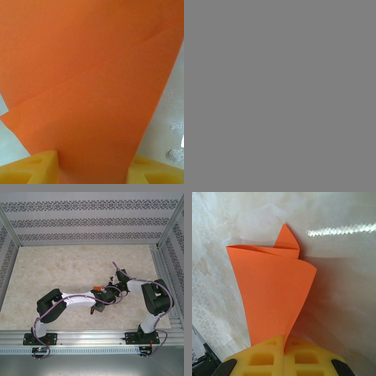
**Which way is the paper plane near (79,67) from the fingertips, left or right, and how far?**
left 0.4 cm

